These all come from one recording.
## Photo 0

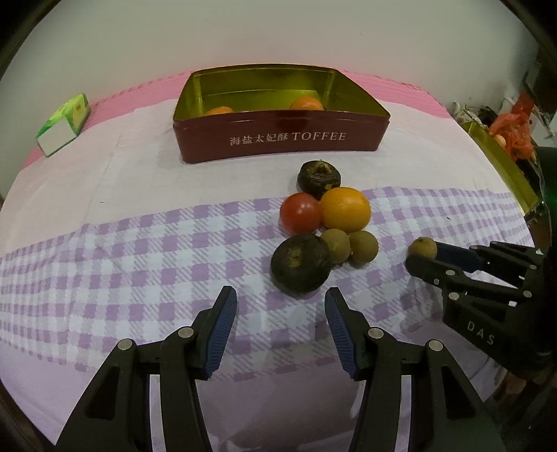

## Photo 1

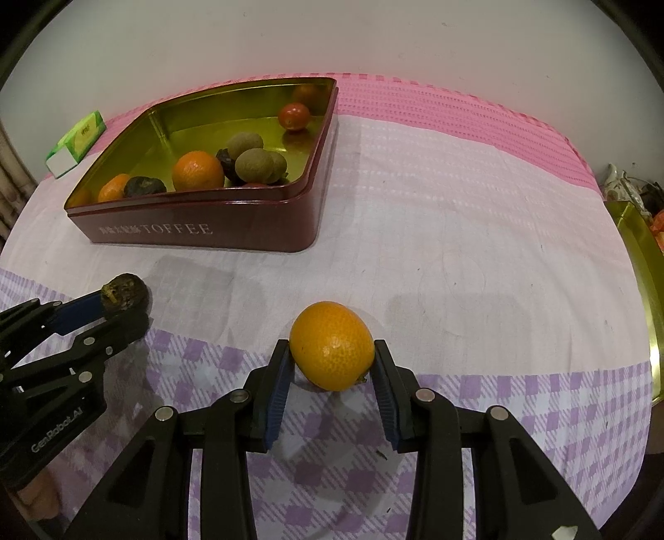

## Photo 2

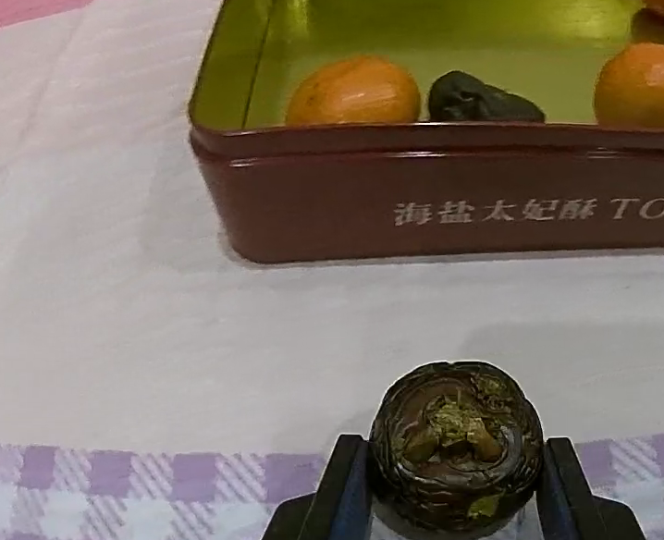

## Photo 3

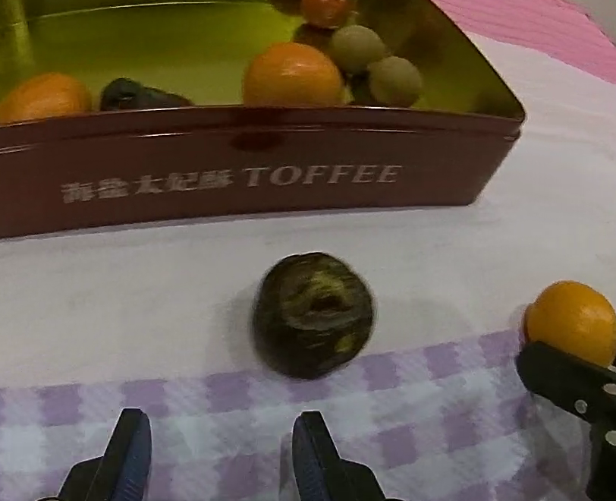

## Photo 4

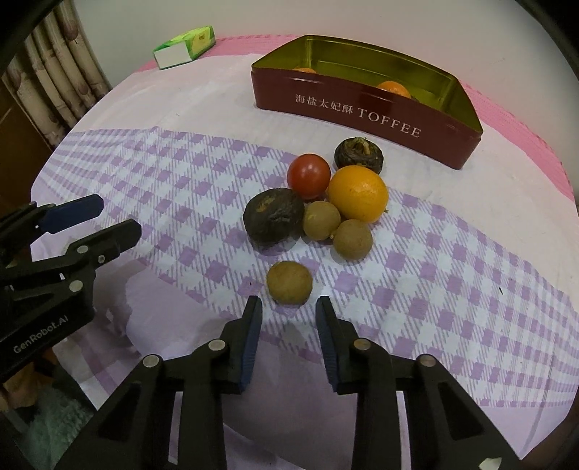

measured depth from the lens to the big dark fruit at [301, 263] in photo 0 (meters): 0.129
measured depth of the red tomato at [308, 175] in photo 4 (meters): 0.138
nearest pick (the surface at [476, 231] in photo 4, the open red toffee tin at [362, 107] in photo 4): surface at [476, 231] in photo 4
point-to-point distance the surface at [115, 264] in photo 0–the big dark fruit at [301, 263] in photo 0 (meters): 0.148
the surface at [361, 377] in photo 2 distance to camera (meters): 0.149
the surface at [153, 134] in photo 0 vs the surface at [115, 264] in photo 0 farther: surface at [153, 134] in photo 0
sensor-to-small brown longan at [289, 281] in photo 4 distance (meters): 0.116
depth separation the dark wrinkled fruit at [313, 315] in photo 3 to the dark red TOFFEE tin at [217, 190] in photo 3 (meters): 0.026
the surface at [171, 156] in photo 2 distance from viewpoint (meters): 0.204
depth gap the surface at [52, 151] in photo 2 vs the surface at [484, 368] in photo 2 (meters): 0.101
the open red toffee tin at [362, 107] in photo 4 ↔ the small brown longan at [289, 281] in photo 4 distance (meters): 0.163
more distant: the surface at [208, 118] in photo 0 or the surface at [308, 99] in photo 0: surface at [308, 99] in photo 0
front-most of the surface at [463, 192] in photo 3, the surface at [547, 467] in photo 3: surface at [547, 467] in photo 3
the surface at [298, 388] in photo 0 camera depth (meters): 0.109
